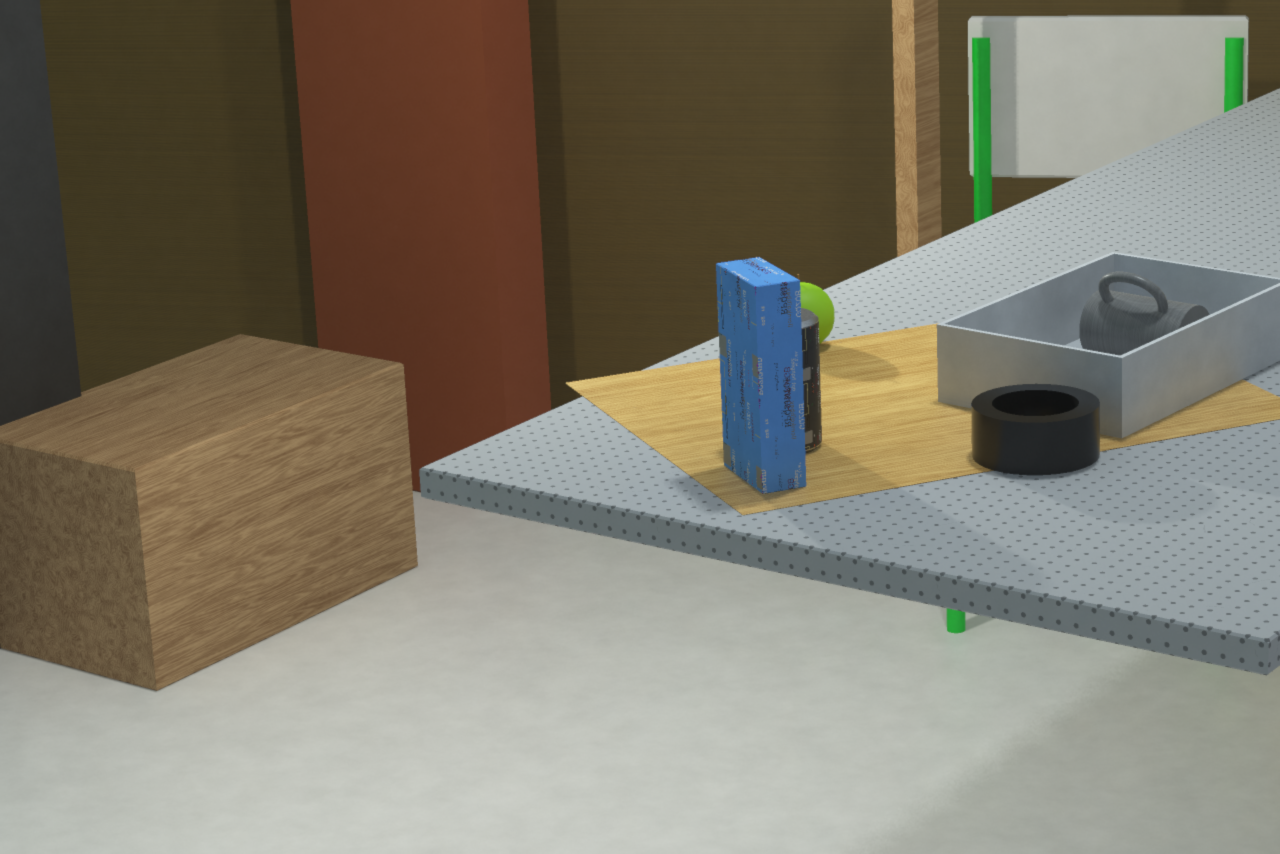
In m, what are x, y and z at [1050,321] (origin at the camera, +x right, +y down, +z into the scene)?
(0.397, -0.102, 3.033)

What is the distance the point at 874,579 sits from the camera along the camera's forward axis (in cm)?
253.4

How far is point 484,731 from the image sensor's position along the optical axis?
440.0cm

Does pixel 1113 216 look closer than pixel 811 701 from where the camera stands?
Yes

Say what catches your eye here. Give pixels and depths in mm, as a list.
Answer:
- mug (1131,316): 2955 mm

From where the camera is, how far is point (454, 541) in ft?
16.89

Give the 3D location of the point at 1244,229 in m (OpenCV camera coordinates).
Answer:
(0.668, -0.218, 3.461)

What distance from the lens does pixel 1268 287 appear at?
9.829 ft

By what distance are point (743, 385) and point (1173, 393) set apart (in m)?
0.42

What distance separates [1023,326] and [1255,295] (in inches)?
8.68

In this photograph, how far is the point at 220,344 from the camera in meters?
5.08

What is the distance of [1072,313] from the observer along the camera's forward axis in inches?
120.53

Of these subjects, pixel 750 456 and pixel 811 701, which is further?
pixel 811 701

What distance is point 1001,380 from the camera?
2.86 m

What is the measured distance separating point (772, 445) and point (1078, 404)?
281mm

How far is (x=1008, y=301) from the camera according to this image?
9.747 ft

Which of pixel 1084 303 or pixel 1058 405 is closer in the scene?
pixel 1058 405

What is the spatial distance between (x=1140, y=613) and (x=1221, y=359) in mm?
572
